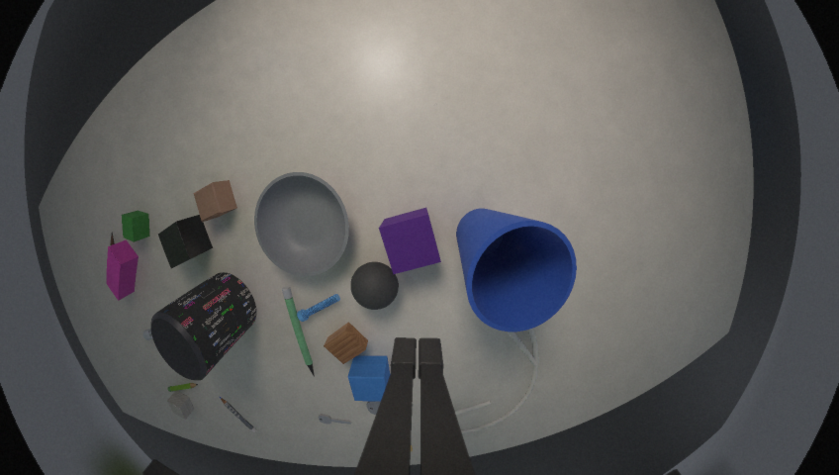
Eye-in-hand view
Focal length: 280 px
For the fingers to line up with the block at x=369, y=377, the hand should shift 50 millimeters to the left.
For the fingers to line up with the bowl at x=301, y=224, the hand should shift 111 millimeters to the left.
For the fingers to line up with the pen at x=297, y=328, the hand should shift 131 millimeters to the left.
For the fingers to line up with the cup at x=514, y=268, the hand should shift 76 millimeters to the right.
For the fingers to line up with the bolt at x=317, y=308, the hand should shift 103 millimeters to the left.
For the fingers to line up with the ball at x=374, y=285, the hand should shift 36 millimeters to the left.
